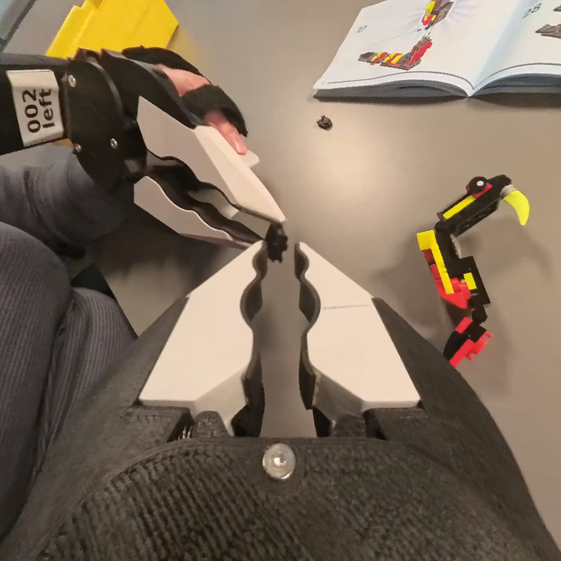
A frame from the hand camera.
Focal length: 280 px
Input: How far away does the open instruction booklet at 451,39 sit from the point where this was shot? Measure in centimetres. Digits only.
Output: 18.7
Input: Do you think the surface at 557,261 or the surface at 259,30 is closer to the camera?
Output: surface at 557,261
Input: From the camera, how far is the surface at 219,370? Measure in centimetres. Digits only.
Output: 7.2
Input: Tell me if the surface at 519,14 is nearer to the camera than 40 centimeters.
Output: yes
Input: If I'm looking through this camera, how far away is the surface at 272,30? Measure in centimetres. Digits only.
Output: 32.9
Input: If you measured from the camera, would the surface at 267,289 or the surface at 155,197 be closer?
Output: surface at 155,197
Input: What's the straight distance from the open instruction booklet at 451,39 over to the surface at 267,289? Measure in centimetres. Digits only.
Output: 22.1
